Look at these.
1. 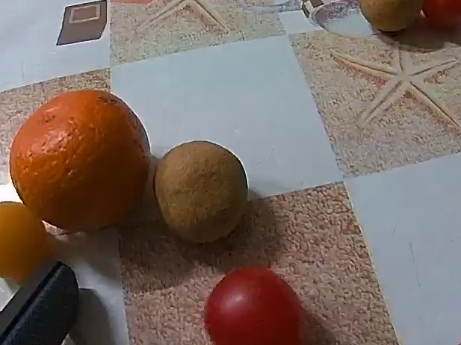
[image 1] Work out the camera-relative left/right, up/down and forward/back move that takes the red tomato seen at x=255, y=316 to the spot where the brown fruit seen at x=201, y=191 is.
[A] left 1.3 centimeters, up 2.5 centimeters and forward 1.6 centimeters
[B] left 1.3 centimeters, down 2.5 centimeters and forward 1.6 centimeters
A
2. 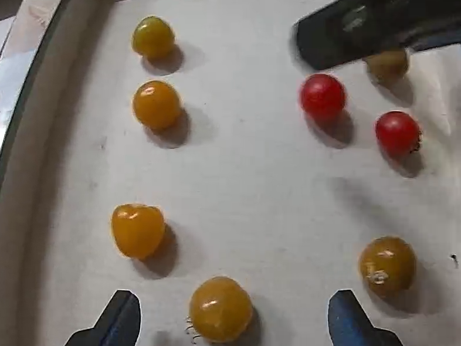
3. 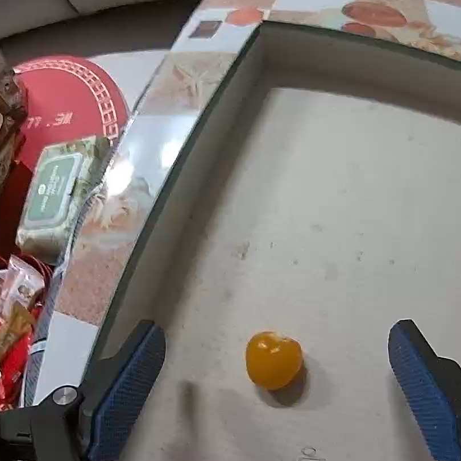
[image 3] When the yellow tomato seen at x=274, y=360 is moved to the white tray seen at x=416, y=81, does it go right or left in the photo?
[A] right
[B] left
A
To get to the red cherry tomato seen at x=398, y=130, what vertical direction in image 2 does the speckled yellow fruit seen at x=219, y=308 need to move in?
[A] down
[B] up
B
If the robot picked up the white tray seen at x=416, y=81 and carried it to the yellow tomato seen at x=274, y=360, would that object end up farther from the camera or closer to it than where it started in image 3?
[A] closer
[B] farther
A
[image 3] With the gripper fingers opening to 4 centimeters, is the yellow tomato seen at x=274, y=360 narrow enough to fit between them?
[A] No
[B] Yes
B
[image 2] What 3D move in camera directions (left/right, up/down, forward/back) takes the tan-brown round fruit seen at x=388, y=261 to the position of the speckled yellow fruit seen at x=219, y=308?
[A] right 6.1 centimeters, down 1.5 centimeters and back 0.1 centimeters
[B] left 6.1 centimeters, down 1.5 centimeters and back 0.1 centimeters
B
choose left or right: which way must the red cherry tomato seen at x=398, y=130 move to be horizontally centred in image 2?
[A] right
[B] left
B
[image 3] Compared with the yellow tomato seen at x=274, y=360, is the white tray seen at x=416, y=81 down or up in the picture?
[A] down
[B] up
B
